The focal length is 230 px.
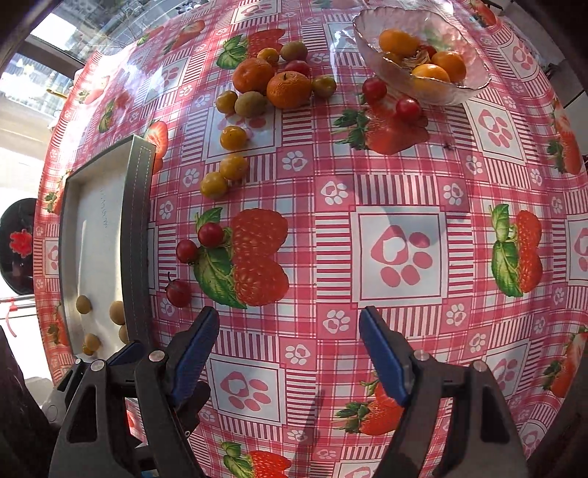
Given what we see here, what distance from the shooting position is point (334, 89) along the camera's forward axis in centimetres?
15.1

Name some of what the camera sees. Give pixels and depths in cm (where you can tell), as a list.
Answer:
- glass bowl [474,83]
- red tomatoes [179,292]: 17.3 cm
- oranges [289,89]: 14.4 cm
- tray [142,221]: 19.1 cm

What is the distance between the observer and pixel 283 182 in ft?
0.562

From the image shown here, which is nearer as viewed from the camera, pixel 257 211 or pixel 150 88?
pixel 257 211

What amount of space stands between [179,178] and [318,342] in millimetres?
194

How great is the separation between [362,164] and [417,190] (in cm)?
4.7

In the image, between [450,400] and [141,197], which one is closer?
[450,400]

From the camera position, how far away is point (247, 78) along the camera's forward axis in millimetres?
152

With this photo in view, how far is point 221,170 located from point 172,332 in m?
0.159

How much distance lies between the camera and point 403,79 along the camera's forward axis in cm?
11.8

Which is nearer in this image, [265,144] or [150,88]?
[265,144]

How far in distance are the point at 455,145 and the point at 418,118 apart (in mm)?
42

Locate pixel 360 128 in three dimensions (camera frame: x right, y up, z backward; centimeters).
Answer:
(5.9, 9.9, -15.8)

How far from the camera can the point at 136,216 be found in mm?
184

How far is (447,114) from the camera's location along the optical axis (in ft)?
0.456

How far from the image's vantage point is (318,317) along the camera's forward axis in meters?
0.162

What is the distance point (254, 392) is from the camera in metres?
0.174

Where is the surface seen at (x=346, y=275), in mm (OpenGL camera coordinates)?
(42, -18, -159)
